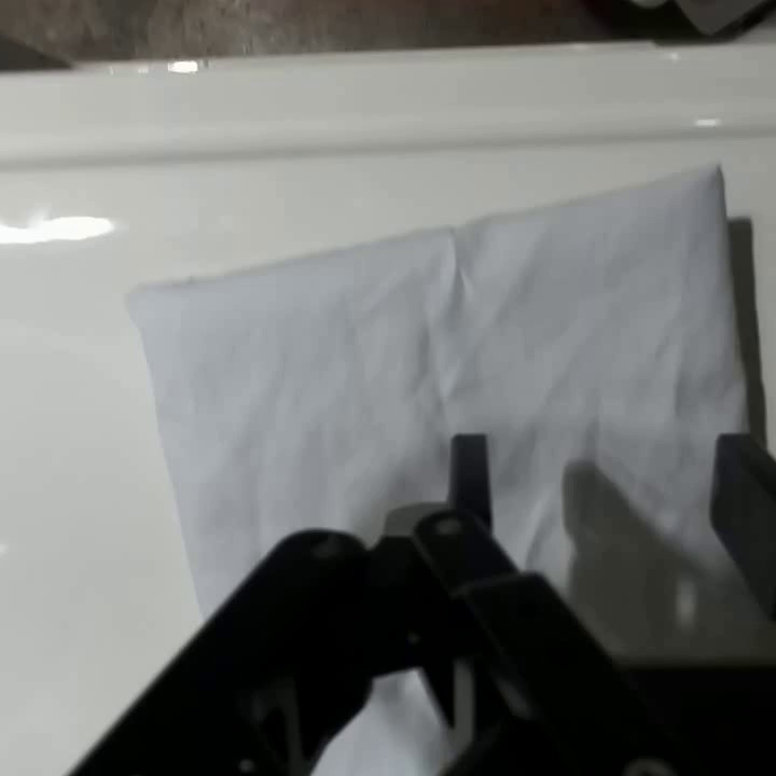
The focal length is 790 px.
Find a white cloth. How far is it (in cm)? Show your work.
Location: (522, 327)
Endpoints: (181, 522), (744, 403)
Size in pixels = √((744 - 181)² + (522 - 403)²) = 575 px
Physical size ≈ 16.7 cm
Depth = focal length × physical size / size in pixels = 790 × 16.7 / 575 = 22.9 cm
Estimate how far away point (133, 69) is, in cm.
24.5
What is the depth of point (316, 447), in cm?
22.7
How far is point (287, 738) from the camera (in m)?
0.096
